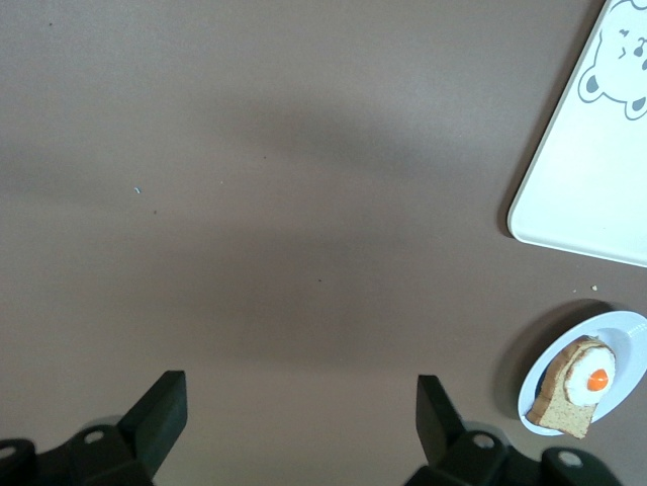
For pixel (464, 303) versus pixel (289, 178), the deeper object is pixel (464, 303).
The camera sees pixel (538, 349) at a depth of 21.4 inches.
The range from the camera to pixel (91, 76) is 11.2 inches.
